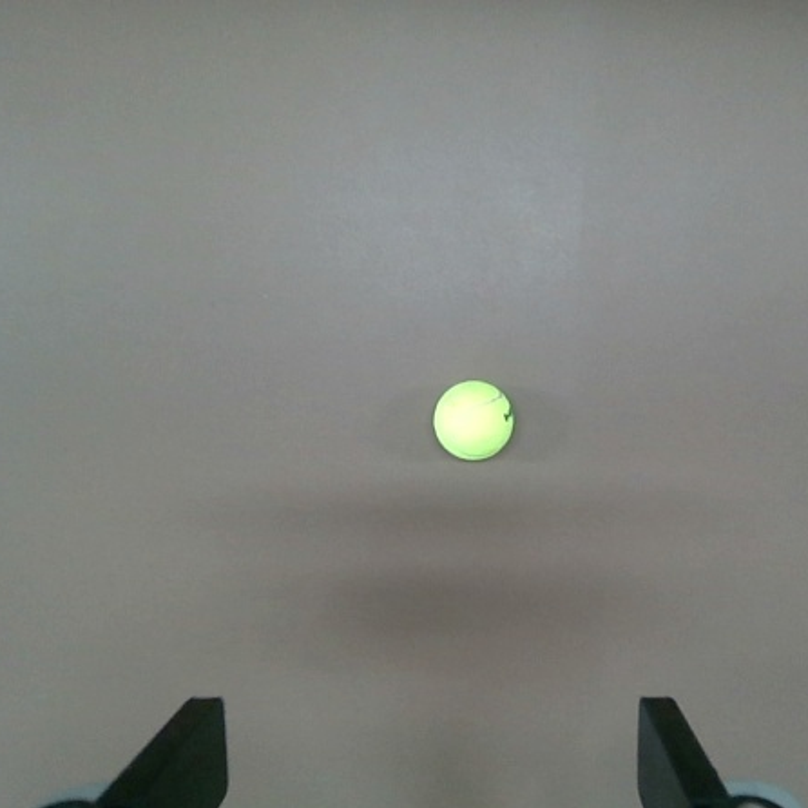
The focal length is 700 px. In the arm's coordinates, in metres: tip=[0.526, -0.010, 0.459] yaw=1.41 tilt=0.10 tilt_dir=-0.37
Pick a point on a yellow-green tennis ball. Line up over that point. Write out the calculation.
Yellow-green tennis ball: pixel (473, 421)
Spot straight below the gripper: (475, 429)
Offset right in the image ≈ -0.001 m
Offset up in the image ≈ 0.007 m
Image right, in the arm's axes = (cos(yaw), sin(yaw)) = (cos(1.41), sin(1.41)) = (0.160, 0.987)
Image up, in the arm's axes = (-sin(yaw), cos(yaw)) = (-0.987, 0.160)
Move = offset right × image right + offset up × image up = -0.001 × (0.160, 0.987) + 0.007 × (-0.987, 0.160) = (-0.007, 0.000) m
Goal = tip + move = (0.526, -0.010) + (-0.007, 0.000) = (0.519, -0.010) m
Distance to move = √((-0.007)² + 0.000²) = 0.007 m
Lined up before the move (within 0.02 m)? 0.007 < 0.02, so yes
